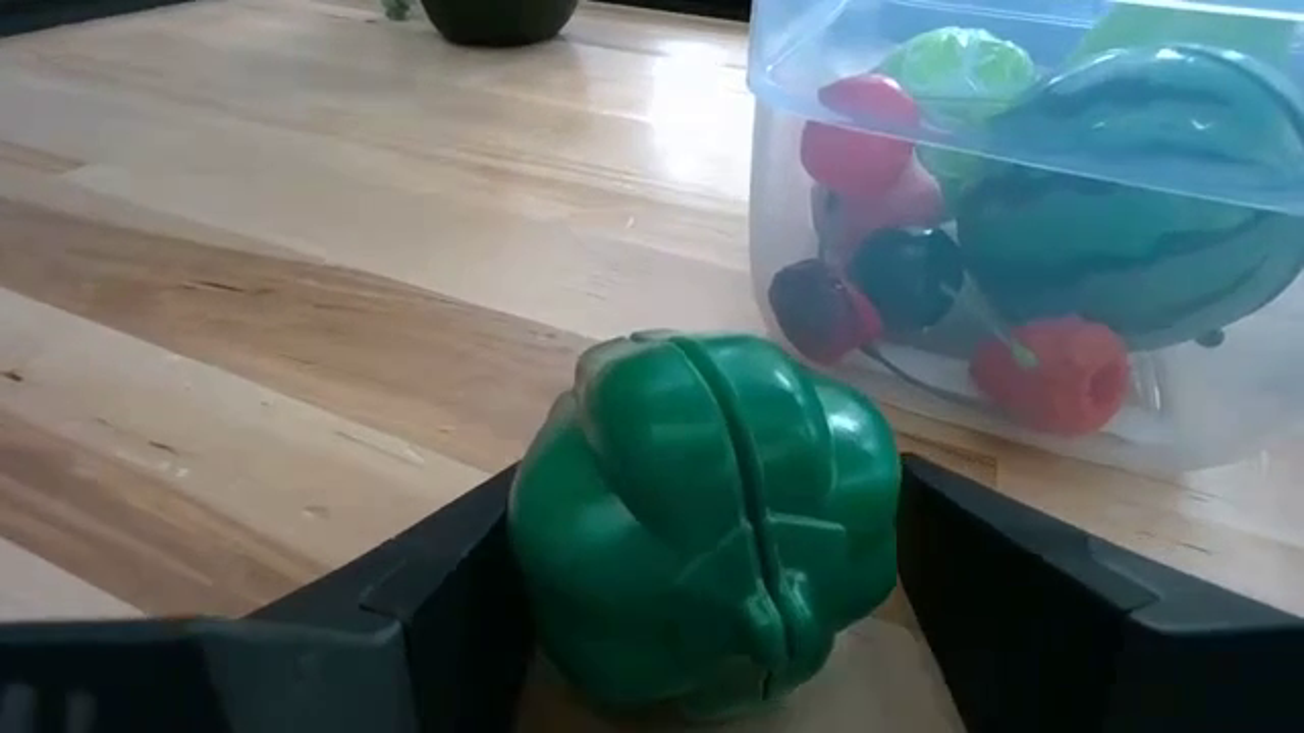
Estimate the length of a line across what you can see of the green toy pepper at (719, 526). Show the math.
True size: about 4.4 cm
Endpoints: (507, 517), (896, 534)
Size in pixels = sqrt((896 - 507)^2 + (534 - 517)^2) = 389 px
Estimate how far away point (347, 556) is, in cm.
10.7
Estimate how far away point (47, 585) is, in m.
0.101
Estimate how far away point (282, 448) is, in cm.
12.5
